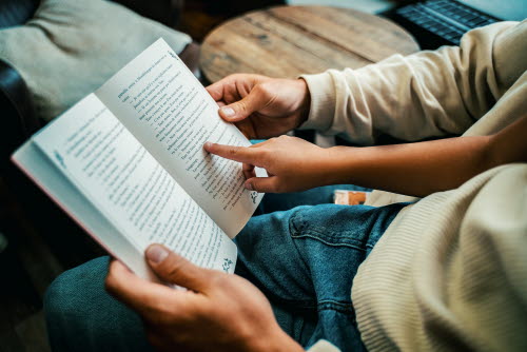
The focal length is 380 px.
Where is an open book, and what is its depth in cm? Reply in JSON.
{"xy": [145, 165], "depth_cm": 33.9}
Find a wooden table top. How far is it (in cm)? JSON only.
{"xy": [300, 42], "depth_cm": 76.0}
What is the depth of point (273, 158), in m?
0.408
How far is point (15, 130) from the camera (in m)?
0.592
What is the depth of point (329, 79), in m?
0.529
